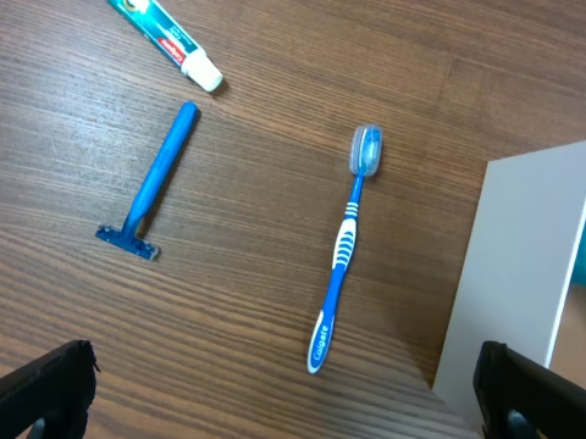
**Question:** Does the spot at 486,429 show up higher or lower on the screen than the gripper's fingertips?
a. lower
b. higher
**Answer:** a. lower

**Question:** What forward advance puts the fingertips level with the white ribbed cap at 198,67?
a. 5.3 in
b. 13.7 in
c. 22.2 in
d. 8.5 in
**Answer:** d. 8.5 in

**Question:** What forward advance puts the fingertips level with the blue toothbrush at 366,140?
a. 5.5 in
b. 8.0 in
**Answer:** b. 8.0 in

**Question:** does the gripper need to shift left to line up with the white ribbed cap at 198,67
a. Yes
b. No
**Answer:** a. Yes

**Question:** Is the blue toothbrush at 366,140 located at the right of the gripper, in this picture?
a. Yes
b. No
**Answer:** a. Yes

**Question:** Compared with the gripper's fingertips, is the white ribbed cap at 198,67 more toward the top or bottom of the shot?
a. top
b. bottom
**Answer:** a. top

